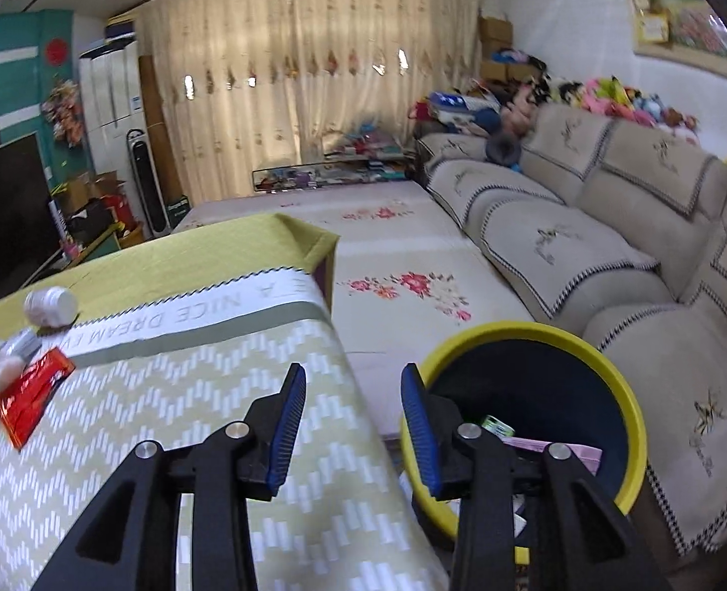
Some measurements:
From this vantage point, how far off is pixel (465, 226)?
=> Around 146.8 centimeters.
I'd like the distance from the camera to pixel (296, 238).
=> Around 39.7 centimeters.
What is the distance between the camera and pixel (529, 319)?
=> Around 98.8 centimeters.
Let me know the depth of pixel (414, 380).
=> Around 10.6 centimeters.
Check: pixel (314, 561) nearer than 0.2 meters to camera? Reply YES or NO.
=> YES.
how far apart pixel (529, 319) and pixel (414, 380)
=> Around 105.6 centimeters.
